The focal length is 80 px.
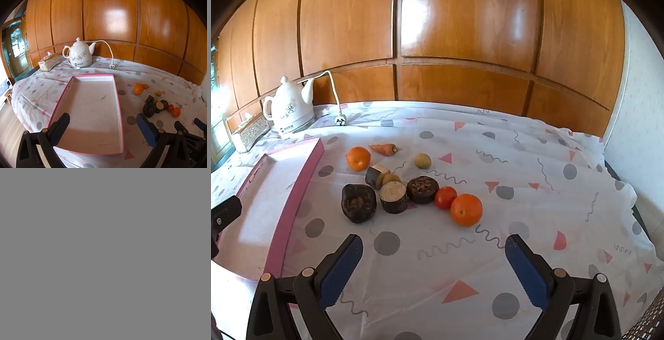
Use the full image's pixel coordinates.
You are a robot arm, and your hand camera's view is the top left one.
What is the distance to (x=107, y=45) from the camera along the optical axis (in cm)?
48.3

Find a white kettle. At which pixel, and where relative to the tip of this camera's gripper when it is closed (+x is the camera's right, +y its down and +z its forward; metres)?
(80, 54), offset (-0.131, -0.240, 0.285)

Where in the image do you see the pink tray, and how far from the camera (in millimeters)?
[97, 112], 231 millimeters

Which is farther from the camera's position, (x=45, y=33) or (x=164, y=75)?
(x=45, y=33)

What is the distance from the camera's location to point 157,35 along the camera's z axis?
0.315 metres

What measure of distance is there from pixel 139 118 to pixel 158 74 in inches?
18.51

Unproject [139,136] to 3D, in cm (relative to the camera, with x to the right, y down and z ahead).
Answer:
(9.8, 12.4, 16.7)

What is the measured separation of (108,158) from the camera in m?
0.131

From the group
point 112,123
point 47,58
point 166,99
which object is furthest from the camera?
point 47,58

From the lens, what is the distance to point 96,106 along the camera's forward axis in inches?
9.67

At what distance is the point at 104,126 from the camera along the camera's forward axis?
0.194 m

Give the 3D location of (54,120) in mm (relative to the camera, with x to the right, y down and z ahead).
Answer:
(-140, 90, 189)

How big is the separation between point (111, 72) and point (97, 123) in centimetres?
27.6

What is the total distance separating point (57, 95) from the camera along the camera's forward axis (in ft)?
0.966

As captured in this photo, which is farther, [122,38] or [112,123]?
[122,38]

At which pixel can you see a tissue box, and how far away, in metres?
(49, 62), 0.477 metres

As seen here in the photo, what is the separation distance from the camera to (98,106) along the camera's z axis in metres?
0.248

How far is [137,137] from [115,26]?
1.866 feet

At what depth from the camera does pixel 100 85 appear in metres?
0.328

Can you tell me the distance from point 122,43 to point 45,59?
1.831 ft
